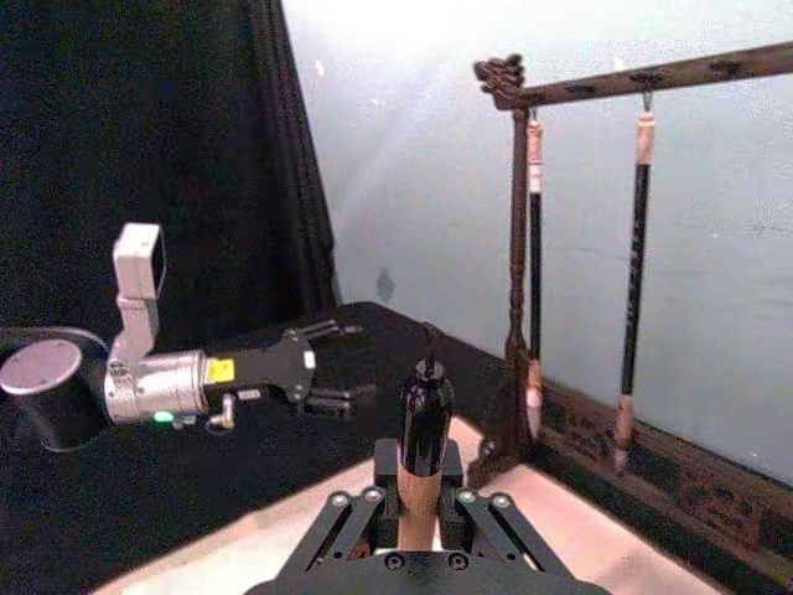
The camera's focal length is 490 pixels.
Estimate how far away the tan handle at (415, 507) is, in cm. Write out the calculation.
Real size ≈ 1.2 cm
Edges: (402, 507), (436, 507)
Apparent size = 436 - 402 = 34 px
Depth = focal length · real size / apparent size = 490 · 1.2 / 34 = 17.3 cm
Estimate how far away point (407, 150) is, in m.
0.758
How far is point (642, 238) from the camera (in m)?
0.297
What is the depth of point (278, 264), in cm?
106.3
